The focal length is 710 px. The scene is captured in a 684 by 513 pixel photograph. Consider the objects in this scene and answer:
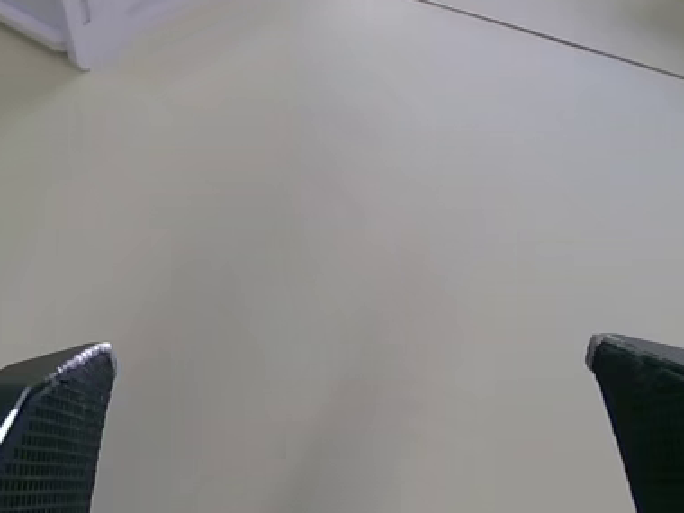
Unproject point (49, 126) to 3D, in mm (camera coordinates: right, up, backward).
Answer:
(-118, 52, -280)

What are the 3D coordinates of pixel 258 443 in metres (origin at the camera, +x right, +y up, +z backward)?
(-0.025, -0.055, -0.202)

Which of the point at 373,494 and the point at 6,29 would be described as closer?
the point at 373,494

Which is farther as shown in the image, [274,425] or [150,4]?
[150,4]

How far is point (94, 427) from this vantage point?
0.09m

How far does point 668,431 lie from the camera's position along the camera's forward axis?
0.08m

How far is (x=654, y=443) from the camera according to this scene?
0.09 metres

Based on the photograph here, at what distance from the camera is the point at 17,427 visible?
2.60 inches

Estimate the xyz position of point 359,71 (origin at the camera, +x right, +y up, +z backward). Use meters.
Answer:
(0.007, 0.081, -0.317)

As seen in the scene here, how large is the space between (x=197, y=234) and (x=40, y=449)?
7.23 inches

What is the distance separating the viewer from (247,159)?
277 millimetres

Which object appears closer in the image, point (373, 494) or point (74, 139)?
point (373, 494)

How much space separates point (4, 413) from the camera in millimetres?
67

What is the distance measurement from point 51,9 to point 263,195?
0.12 meters

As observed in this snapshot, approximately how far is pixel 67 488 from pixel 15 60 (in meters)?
0.27

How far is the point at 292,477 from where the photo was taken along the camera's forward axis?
0.20 meters

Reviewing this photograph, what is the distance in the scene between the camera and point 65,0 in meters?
0.28

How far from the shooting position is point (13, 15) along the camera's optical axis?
0.29 metres

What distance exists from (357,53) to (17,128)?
150 millimetres

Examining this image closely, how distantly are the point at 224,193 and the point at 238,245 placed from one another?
0.03 meters

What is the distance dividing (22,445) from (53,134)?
0.24 meters
